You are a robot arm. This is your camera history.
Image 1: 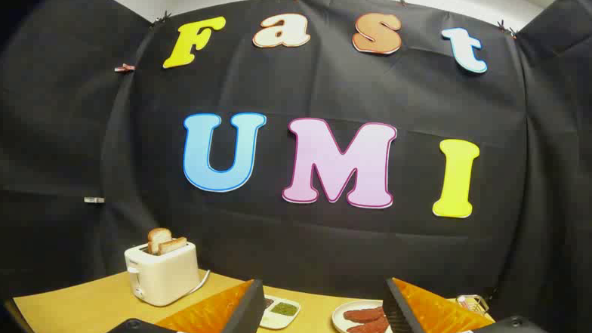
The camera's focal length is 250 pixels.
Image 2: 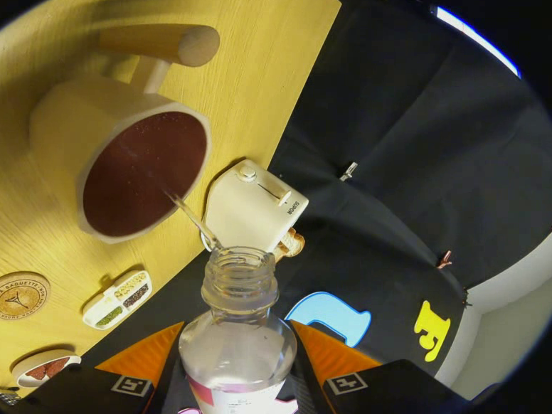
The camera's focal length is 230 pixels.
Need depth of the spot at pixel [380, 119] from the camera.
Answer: 70.2 cm
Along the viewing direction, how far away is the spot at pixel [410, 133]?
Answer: 67.6 cm
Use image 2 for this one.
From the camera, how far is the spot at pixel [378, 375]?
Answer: 6.2 cm
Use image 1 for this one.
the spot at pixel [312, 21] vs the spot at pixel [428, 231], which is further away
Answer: the spot at pixel [312, 21]
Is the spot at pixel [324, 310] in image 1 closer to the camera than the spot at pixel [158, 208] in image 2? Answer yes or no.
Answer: no
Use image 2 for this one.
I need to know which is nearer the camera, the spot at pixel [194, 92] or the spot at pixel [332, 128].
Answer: the spot at pixel [194, 92]
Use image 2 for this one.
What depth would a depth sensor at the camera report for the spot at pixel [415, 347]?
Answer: 64.3 cm
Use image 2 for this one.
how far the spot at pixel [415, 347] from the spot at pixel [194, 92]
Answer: 110.9 cm
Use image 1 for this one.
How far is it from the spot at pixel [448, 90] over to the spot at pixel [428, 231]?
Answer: 56.8 cm
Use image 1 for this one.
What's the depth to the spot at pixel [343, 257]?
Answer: 72.2 cm
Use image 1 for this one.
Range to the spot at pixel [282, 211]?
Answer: 78.4 cm
